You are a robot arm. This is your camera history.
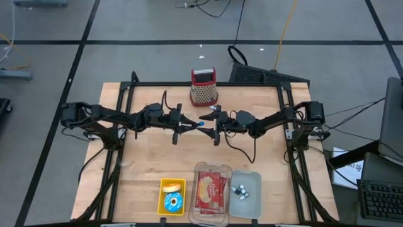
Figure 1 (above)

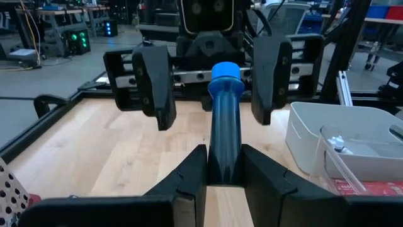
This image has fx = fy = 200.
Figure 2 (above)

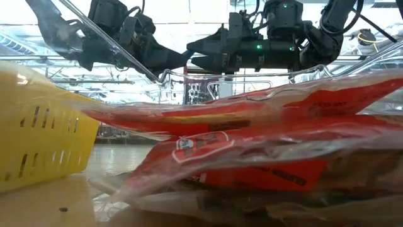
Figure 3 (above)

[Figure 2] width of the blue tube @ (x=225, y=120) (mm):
14
